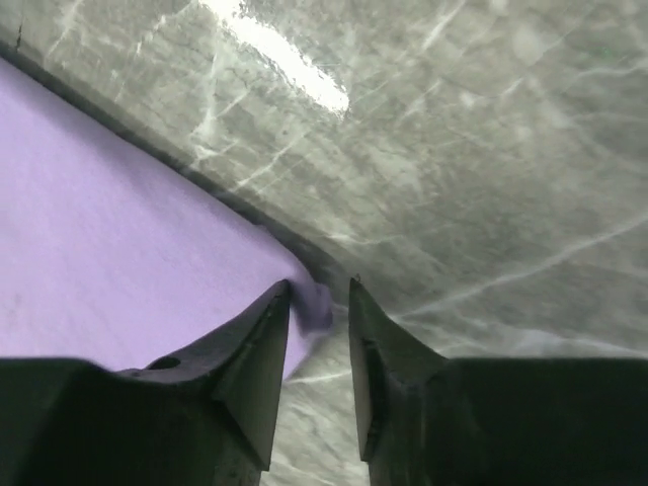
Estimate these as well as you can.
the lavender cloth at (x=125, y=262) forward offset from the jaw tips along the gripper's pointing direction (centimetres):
3.0
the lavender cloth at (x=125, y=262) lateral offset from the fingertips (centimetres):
left: 9.3
